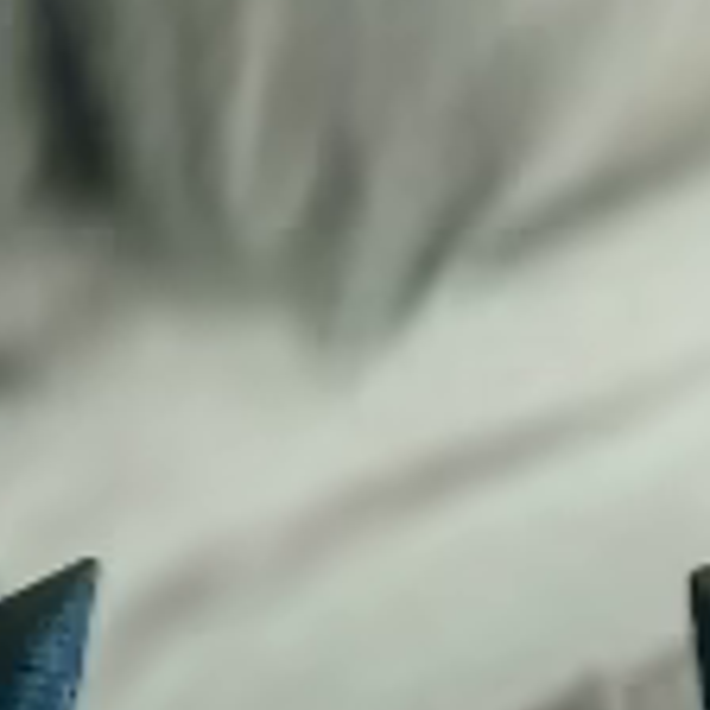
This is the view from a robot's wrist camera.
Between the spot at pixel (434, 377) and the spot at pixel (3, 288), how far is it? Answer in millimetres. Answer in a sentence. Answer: The distance of the spot at pixel (3, 288) from the spot at pixel (434, 377) is about 95 millimetres.
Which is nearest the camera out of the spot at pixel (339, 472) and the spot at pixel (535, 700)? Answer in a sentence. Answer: Of the spot at pixel (339, 472) and the spot at pixel (535, 700), the one in front from the camera's view is the spot at pixel (339, 472).
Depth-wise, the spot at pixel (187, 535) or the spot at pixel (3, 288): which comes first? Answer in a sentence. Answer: Comparing the spot at pixel (187, 535) with the spot at pixel (3, 288), the nearer to the camera is the spot at pixel (3, 288).
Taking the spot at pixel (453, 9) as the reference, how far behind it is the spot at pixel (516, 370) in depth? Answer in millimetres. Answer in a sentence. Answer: Relative to the camera, the spot at pixel (516, 370) is deeper than the spot at pixel (453, 9) by 76 millimetres.
